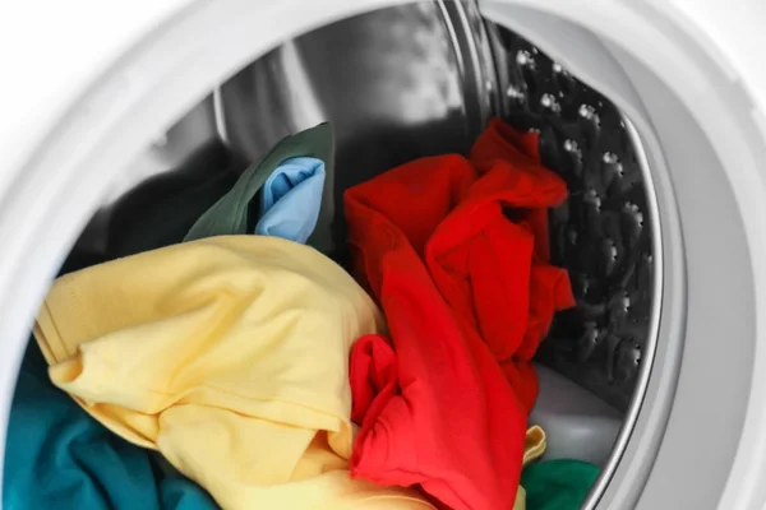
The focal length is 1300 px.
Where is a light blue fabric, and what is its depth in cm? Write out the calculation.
Pixel: (291, 199)
Edges: (277, 236), (308, 158)
Size in the image = sqrt((308 - 277)**2 + (236 - 158)**2) = 84 px
Actual size ~ 5.5 cm
Distance from the camera = focal length * actual size / size in the image = 1300 * 5.5 / 84 = 85.1 cm
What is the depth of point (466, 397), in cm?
82.8
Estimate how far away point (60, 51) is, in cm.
56.7
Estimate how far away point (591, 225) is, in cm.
93.1
